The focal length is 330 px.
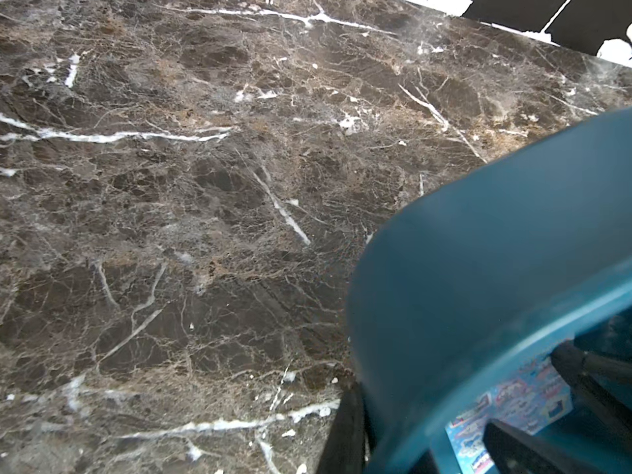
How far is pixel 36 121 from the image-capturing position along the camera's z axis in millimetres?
318

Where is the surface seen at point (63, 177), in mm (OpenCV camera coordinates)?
(-199, -47, 301)

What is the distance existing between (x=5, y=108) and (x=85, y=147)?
7.2 centimetres

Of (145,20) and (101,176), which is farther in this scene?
(145,20)

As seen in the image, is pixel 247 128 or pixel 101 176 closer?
pixel 101 176

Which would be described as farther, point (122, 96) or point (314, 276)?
point (122, 96)

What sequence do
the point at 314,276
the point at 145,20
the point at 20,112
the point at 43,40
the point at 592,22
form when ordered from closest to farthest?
the point at 314,276 → the point at 20,112 → the point at 43,40 → the point at 145,20 → the point at 592,22

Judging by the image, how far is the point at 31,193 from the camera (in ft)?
0.96

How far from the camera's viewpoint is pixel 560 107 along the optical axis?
41.2 cm

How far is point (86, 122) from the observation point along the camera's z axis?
0.32 meters

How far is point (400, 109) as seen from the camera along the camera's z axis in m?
0.37

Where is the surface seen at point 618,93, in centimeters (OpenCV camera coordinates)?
(47.9, -21.3, 44.3)

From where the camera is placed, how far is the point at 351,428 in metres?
0.07

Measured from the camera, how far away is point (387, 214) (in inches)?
12.62

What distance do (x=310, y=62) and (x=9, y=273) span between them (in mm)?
317

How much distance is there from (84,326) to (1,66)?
0.798ft

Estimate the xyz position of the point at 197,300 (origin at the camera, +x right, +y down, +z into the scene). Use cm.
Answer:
(-8.7, 4.4, 27.5)

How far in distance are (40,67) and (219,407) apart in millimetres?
326

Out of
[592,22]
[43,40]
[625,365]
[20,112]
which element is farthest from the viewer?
[592,22]

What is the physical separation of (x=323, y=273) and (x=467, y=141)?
23.4cm

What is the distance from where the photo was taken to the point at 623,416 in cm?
14.1

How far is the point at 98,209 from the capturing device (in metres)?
0.29

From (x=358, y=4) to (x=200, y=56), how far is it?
0.23m
